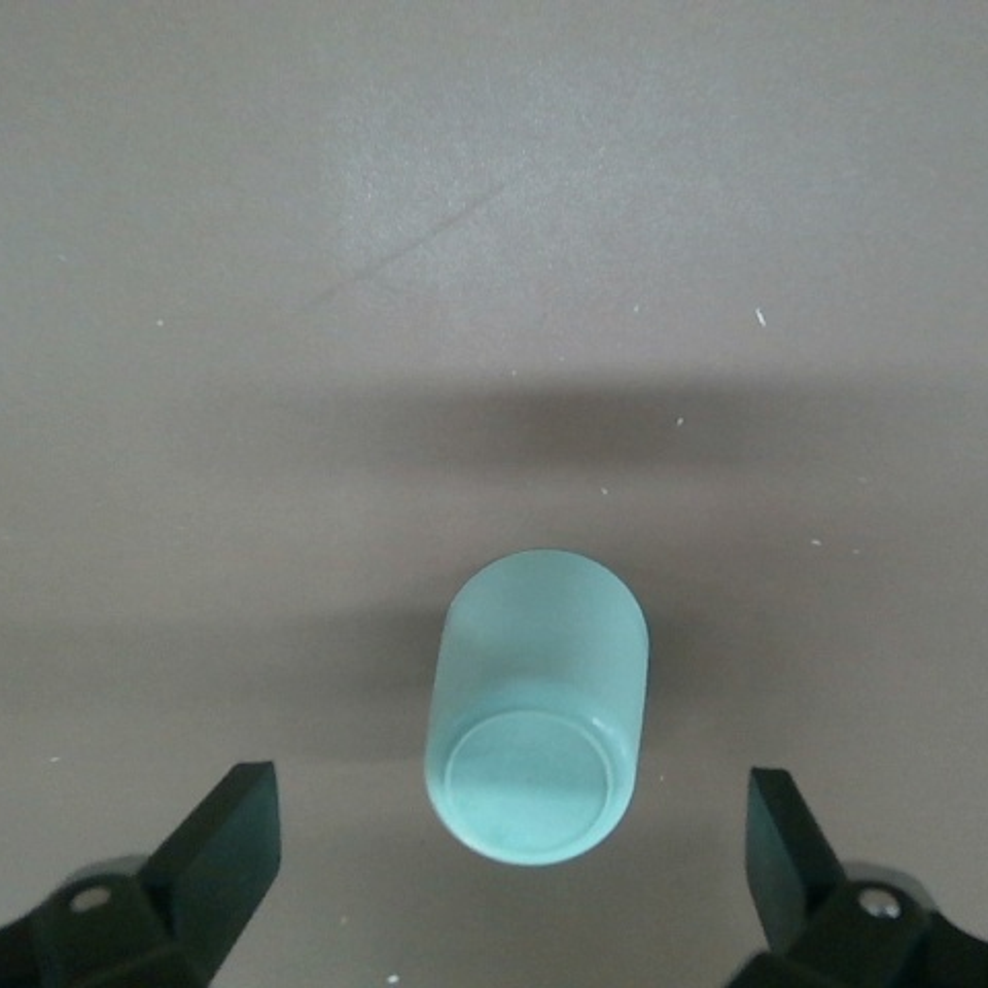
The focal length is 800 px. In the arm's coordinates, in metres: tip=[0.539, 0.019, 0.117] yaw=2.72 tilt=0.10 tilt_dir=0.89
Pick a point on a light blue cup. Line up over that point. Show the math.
Light blue cup: pixel (534, 739)
Going straight down, the gripper lands at: (531, 710)
Gap right in the picture ≈ 0.000 m
Gap up in the picture ≈ -0.009 m
Picture right, in the arm's axes = (cos(yaw), sin(yaw)) = (cos(2.72), sin(2.72)) = (-0.912, 0.409)
Picture up, in the arm's axes = (-sin(yaw), cos(yaw)) = (-0.409, -0.912)
Move = gap right × picture right + gap up × picture up = 0.000 × (-0.912, 0.409) + (-0.009) × (-0.409, -0.912) = (0.004, 0.008) m
Goal = tip + move = (0.539, 0.019) + (0.004, 0.008) = (0.543, 0.027) m
Length of the move = √(0.004² + 0.008²) = 0.009 m
Lined up before the move (within 0.02 m)? 0.009 < 0.02, so yes
